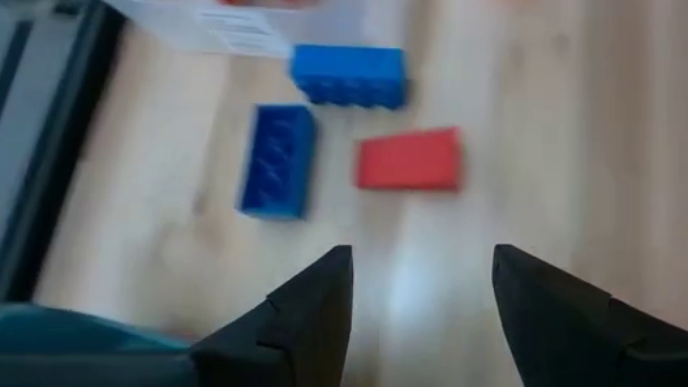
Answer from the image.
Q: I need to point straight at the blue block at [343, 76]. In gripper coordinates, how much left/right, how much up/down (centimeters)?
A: Left 3 centimeters, then up 4 centimeters
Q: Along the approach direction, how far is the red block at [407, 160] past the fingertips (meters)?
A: ~0.13 meters
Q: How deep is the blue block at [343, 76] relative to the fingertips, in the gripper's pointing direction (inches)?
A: ~6 inches
